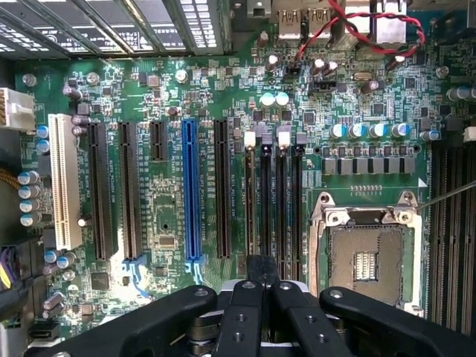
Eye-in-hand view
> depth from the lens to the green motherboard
Somewhere near 19.7 centimeters.
